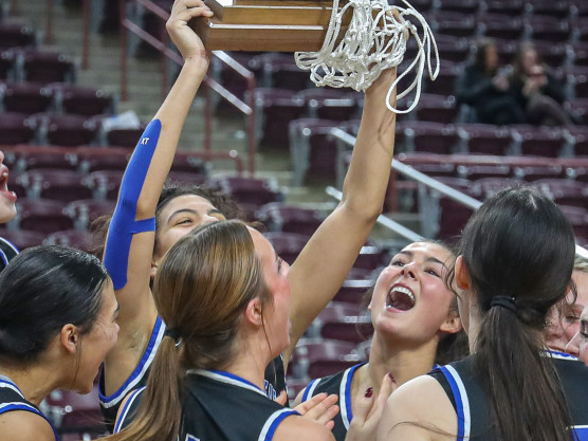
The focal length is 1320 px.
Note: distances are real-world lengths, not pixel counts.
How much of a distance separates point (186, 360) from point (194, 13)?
76 centimetres

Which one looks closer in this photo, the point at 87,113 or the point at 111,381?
the point at 111,381

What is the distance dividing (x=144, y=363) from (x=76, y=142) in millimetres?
7092

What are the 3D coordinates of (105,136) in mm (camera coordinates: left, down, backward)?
(1347, -599, -9532)

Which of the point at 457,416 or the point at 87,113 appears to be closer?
the point at 457,416

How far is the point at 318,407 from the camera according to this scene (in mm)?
2128

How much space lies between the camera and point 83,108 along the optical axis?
10.1 metres

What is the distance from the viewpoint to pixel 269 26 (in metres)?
2.43

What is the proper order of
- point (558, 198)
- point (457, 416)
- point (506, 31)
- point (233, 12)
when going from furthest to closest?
point (506, 31), point (558, 198), point (233, 12), point (457, 416)

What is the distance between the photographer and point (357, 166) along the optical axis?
2676 mm

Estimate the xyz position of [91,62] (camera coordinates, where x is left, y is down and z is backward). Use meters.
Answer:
(1.80, -1.41, -11.89)

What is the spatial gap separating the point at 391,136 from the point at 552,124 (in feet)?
25.4

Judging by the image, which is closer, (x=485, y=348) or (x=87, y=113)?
(x=485, y=348)

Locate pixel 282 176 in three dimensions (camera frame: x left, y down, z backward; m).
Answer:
(0.08, -0.33, -9.83)

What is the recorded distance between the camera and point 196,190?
9.80 feet

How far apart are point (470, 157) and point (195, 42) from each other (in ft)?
21.6

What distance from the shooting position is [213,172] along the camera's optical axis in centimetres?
997

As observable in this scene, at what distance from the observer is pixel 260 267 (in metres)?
2.10

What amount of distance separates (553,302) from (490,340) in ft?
0.43

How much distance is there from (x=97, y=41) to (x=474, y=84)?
3847 mm

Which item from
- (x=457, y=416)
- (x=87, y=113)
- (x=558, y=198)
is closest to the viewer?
(x=457, y=416)

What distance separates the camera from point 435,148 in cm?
964

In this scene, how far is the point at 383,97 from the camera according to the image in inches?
103
